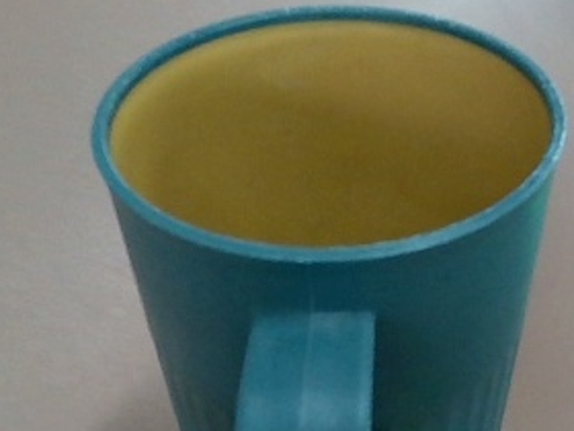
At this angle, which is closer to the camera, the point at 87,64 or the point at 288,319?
the point at 288,319

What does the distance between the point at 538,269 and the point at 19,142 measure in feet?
1.00

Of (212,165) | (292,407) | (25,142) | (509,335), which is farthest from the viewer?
(25,142)

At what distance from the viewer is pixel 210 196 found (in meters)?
0.16

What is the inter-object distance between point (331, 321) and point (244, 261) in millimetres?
15

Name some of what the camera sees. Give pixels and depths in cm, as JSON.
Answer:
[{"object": "cup", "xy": [329, 255], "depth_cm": 10.8}]

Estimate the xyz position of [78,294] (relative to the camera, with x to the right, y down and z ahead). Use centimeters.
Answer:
(-7.2, 2.8, 28.5)

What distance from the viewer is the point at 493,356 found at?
0.438ft

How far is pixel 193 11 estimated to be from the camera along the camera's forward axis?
44.6 centimetres

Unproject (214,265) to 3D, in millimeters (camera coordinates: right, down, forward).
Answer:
(-10, 7, 112)

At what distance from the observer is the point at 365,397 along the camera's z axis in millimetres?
103

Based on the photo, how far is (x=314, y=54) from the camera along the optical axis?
0.527 ft

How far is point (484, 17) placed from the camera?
0.71 m

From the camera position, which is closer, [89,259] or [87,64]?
[89,259]

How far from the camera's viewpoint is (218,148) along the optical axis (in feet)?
0.52

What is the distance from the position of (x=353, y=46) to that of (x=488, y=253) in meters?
0.06

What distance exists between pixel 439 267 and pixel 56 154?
23.9 centimetres

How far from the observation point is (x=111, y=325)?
0.930 ft
